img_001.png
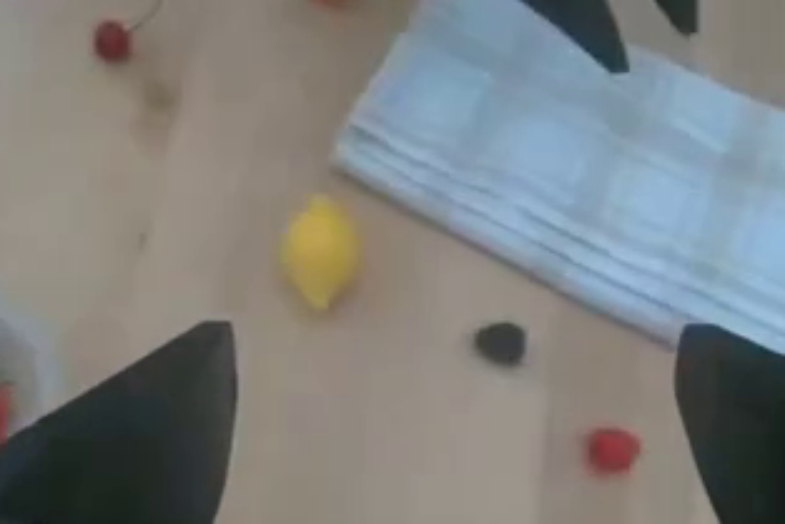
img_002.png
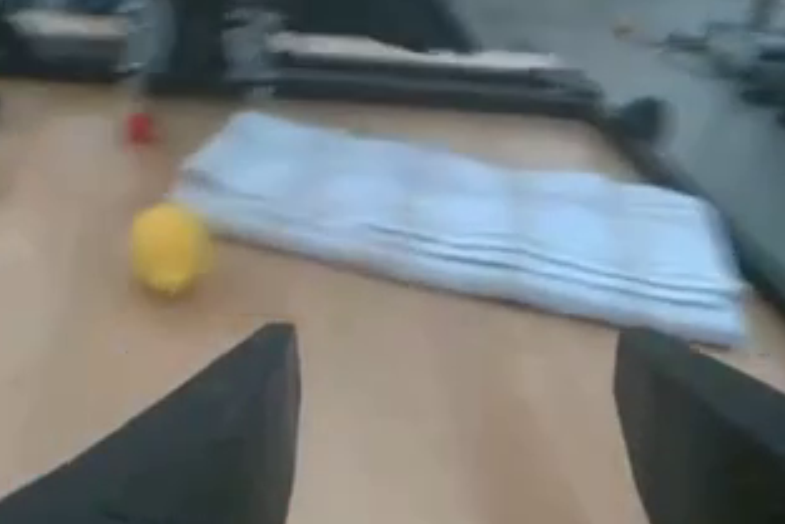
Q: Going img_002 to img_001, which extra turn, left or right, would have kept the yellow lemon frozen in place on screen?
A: Right.
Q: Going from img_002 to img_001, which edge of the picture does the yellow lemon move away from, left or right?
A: Left.
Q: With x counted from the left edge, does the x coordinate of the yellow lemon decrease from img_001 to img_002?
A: Yes.
